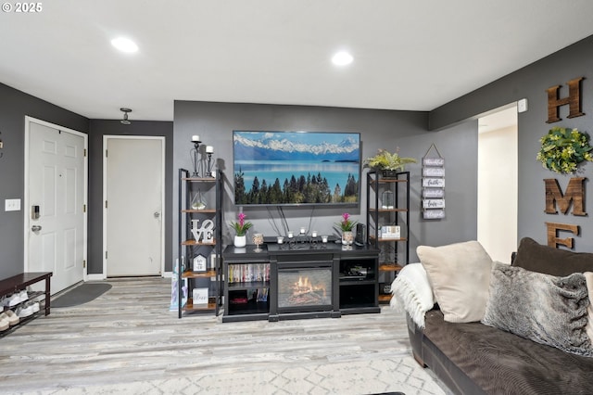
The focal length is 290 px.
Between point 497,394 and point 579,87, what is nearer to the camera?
point 497,394

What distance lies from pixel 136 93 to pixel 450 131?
3823 millimetres

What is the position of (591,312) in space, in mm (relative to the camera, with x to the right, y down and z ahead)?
(1578, 612, 1543)

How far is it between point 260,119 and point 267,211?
112cm

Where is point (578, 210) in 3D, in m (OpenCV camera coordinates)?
(1.98, 0.09, 2.03)

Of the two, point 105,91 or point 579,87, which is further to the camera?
point 105,91

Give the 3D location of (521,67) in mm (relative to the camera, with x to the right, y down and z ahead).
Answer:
(1905, -1104, 2447)

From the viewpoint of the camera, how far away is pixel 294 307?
2998 mm

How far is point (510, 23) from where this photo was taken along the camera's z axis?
5.92ft

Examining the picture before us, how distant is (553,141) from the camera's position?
2.13 metres

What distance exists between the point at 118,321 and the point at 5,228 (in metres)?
1.48

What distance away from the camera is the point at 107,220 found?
4.31m

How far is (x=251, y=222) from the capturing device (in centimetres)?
346

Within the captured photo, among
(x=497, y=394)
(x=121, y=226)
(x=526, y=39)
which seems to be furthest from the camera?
(x=121, y=226)

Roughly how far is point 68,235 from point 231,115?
2.75m

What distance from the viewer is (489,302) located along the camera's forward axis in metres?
1.89

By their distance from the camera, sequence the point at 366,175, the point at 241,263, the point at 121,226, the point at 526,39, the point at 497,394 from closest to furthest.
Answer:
the point at 497,394, the point at 526,39, the point at 241,263, the point at 366,175, the point at 121,226

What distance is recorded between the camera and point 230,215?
3.45 m

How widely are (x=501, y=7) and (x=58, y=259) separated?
5.07m

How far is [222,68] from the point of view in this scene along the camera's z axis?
96.7 inches

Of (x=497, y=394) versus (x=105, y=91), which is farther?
(x=105, y=91)

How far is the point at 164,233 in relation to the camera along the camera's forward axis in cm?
437

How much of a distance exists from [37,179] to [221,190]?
2.13 meters
